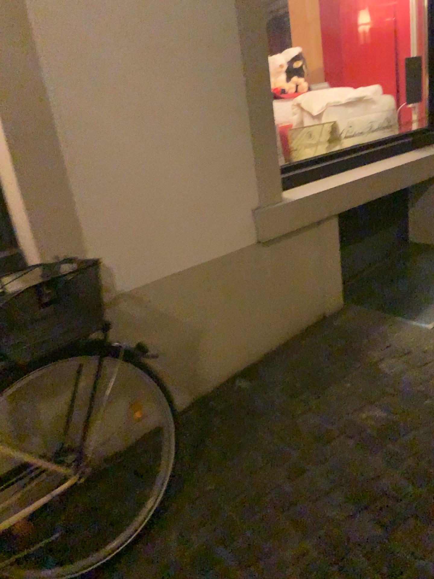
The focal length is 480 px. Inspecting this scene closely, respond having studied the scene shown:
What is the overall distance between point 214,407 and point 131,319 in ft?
1.87

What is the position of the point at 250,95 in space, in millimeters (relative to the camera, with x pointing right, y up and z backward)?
(149, 801, -2047)

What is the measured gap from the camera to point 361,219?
3064mm

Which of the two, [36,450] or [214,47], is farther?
[214,47]

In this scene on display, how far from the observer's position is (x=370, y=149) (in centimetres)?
305

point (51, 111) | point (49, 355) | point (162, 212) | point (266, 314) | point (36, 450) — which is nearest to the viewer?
point (49, 355)

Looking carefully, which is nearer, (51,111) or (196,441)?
(51,111)

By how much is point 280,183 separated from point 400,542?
1751mm

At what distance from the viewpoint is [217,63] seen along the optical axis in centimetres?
191

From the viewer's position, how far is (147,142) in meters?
1.77

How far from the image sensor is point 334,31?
389 centimetres

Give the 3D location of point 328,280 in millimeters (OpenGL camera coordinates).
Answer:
(609, 15, -2617)

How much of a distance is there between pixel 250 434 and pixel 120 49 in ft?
4.91

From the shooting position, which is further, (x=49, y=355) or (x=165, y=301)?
(x=165, y=301)

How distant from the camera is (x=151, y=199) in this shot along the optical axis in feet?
5.98

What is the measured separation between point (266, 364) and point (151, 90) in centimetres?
133

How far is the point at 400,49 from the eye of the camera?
341 cm

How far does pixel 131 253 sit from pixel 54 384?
543 mm

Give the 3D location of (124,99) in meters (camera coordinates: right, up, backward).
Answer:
(-0.32, 0.64, -1.68)

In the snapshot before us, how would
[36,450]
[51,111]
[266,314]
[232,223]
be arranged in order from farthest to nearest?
[266,314], [232,223], [36,450], [51,111]

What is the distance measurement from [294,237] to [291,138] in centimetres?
99

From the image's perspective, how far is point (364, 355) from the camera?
7.42ft

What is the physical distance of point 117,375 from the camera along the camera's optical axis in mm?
1852
